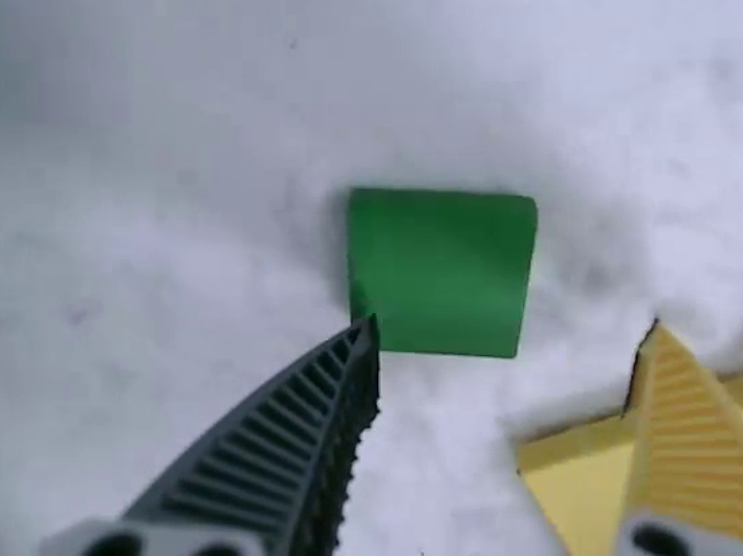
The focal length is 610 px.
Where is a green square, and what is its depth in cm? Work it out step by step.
Position in the image: (441, 269)
Edge pixels: (348, 267), (529, 277)
Span in the image = sqrt((529 - 348)^2 + (277 - 267)^2) = 181 px
Physical span: about 3.6 cm
Distance from the camera = focal length * physical span / span in the image = 610 * 3.6 / 181 = 12.1 cm
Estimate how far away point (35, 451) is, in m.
0.164
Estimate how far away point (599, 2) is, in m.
0.104
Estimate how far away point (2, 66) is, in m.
0.114
